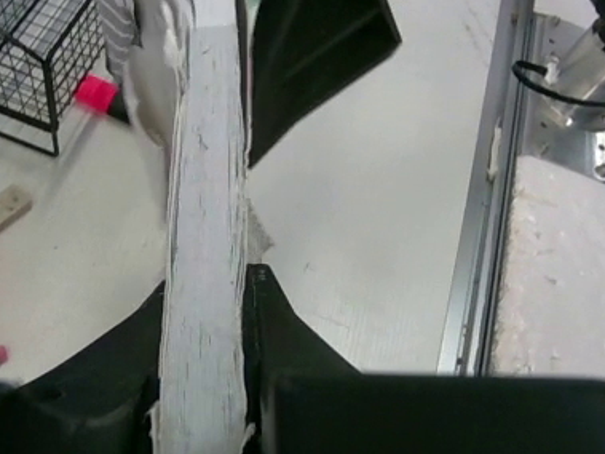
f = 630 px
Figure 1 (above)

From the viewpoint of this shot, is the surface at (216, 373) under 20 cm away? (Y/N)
Y

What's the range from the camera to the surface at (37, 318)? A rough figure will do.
Roughly 42 cm

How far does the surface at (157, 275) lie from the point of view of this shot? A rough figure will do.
Roughly 46 cm

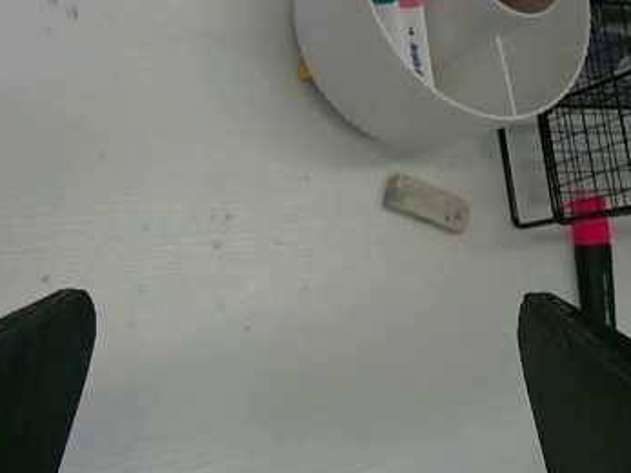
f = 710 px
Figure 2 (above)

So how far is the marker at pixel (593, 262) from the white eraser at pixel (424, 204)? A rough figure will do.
Roughly 14 cm

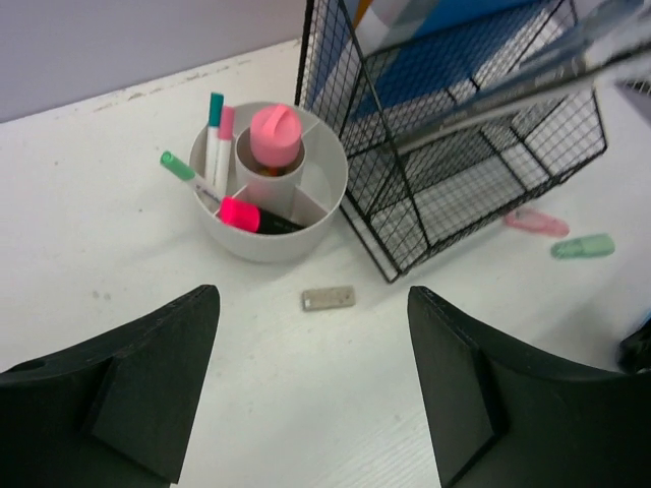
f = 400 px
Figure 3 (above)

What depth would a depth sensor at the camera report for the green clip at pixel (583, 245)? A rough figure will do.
Roughly 50 cm

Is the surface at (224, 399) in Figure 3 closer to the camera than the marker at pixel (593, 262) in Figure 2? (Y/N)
Y

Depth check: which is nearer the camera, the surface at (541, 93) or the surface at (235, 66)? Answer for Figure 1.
The surface at (235, 66)

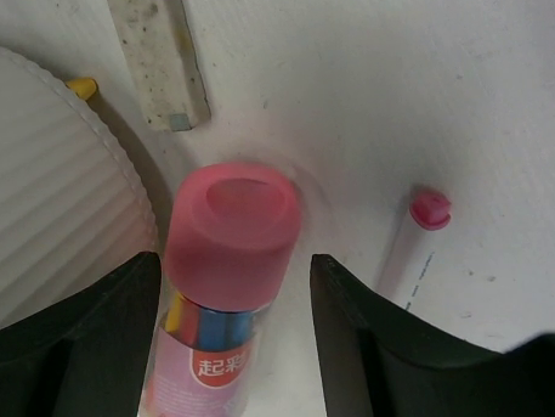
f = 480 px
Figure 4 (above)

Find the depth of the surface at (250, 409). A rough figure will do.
Roughly 24 cm

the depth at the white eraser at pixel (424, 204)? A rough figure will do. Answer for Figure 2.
Roughly 42 cm

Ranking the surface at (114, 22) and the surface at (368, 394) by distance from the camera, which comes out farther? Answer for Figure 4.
The surface at (114, 22)

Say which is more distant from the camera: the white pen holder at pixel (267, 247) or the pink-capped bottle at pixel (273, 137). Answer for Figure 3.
The white pen holder

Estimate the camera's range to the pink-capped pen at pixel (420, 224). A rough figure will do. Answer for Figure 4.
Roughly 15 cm

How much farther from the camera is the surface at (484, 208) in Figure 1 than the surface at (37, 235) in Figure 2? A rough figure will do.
23 cm

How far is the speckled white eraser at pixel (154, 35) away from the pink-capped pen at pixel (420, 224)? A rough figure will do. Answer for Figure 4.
Roughly 10 cm

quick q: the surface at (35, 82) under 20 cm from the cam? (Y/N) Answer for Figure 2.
N

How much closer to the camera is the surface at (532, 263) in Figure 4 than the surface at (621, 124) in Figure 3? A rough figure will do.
45 cm

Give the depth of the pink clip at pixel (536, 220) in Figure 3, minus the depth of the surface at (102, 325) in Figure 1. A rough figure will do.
7 cm

